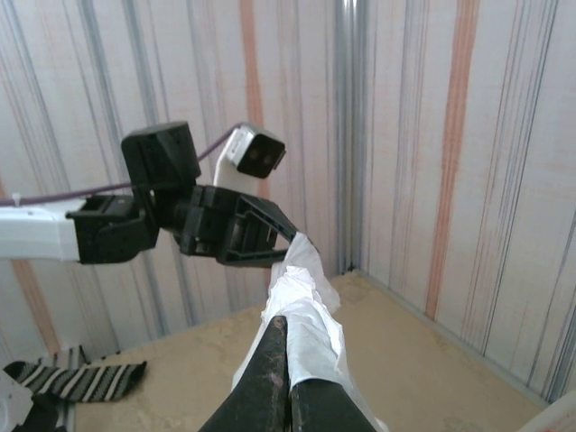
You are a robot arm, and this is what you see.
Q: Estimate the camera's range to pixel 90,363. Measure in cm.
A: 78.9
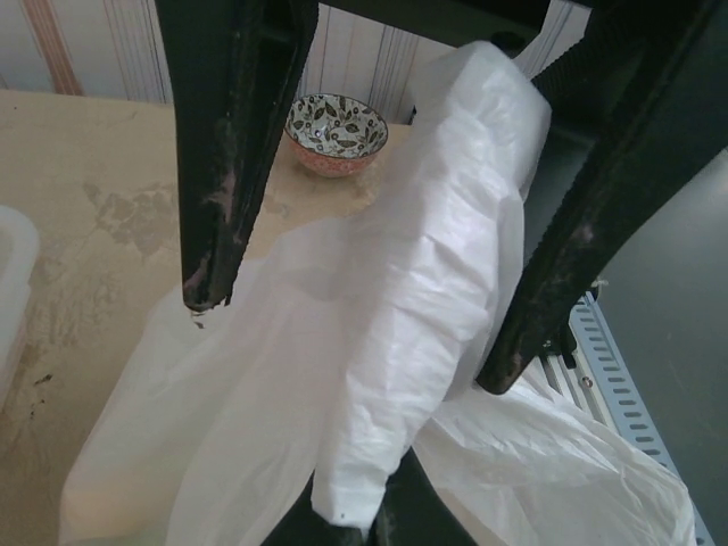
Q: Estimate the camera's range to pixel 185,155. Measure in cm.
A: 6.8
